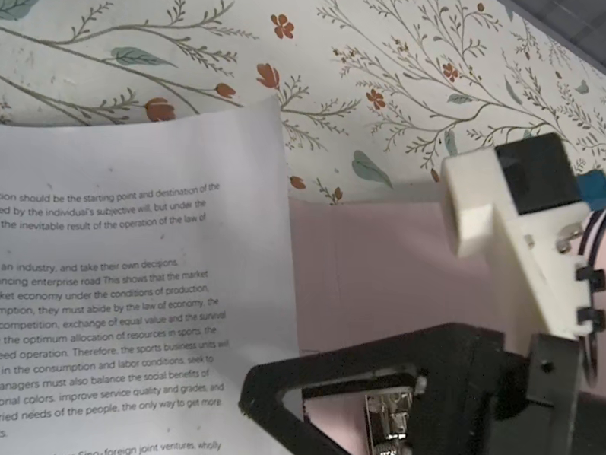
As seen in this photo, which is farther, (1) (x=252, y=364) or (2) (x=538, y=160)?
(1) (x=252, y=364)

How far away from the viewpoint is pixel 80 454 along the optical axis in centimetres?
20.4

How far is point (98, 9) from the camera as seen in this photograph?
0.949ft

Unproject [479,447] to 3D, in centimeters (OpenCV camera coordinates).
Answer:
(5.0, 5.9, 13.5)

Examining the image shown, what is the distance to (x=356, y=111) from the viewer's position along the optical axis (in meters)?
0.35

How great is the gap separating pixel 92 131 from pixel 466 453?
0.708 ft

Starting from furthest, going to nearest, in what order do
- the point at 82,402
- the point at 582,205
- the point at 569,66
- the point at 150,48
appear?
the point at 569,66
the point at 150,48
the point at 82,402
the point at 582,205

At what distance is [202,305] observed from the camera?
9.86 inches

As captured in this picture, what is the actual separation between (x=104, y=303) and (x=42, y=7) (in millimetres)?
140

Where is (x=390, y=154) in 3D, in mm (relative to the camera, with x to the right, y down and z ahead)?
(61, -43, 352)

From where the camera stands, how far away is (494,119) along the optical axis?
424 mm

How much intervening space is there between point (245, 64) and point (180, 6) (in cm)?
4.4

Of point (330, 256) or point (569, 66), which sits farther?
point (569, 66)

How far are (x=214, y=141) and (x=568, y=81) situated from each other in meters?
0.39

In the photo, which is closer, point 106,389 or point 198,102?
point 106,389

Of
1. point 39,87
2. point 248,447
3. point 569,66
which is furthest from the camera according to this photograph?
point 569,66

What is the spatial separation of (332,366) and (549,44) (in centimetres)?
46.3

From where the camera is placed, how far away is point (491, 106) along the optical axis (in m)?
0.43

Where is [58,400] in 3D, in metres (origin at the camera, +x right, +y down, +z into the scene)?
(-0.098, 0.067, 0.209)

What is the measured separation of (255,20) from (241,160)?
0.09 m

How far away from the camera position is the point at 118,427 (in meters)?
0.21

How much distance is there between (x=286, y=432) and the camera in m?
0.16

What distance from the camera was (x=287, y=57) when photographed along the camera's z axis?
0.34m
